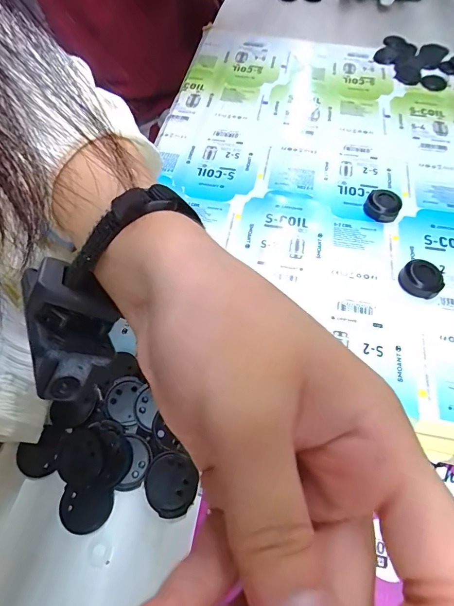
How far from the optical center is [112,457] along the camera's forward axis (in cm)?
21.7

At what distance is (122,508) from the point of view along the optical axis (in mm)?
212

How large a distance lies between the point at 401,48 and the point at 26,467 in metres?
0.619

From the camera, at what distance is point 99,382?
0.246m

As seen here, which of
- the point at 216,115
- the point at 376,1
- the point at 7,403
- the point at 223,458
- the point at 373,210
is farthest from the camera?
the point at 376,1

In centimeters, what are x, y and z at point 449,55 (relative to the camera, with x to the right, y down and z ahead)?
(29.2, -32.5, 48.7)

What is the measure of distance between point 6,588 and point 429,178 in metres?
0.445

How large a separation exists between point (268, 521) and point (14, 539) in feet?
0.660

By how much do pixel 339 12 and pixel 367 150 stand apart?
0.340 metres

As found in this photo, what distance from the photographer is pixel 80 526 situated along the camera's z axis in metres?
0.207

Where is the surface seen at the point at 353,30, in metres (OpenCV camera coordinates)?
(0.190, -0.409, 0.556)

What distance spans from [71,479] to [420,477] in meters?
0.200

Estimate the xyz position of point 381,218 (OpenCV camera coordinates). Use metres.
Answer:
(0.135, -0.074, 0.324)

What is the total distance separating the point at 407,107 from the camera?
42.2 cm

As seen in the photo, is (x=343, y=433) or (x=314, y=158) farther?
(x=314, y=158)

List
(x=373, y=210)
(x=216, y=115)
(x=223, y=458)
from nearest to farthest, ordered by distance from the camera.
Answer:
(x=223, y=458), (x=373, y=210), (x=216, y=115)

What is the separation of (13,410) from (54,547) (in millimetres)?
80

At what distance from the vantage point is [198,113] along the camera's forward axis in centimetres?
41.5

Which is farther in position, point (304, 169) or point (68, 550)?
point (304, 169)

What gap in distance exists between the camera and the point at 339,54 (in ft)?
1.610

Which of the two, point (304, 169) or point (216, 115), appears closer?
point (304, 169)

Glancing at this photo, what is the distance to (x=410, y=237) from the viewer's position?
12.52 inches

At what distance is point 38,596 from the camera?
0.628ft
